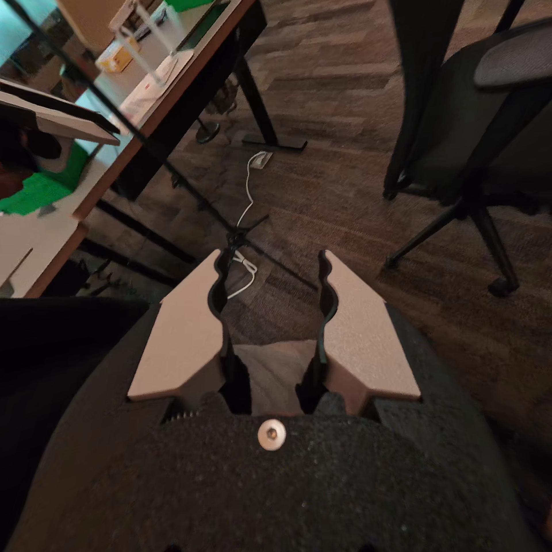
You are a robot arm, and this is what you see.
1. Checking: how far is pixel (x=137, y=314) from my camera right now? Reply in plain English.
Somewhere near 33.5 cm.
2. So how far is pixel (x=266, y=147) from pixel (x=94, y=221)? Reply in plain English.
I'd say 182.2 cm.
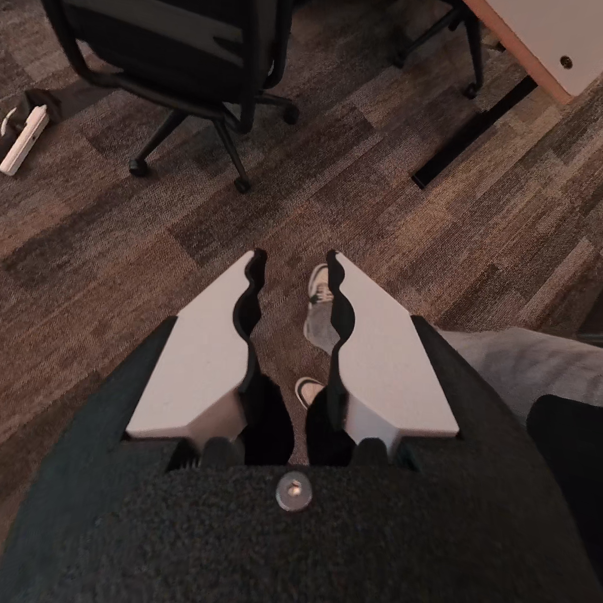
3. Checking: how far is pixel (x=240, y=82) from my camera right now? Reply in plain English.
Somewhere near 69.8 cm.
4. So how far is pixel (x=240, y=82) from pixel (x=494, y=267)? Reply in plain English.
I'd say 129.2 cm.
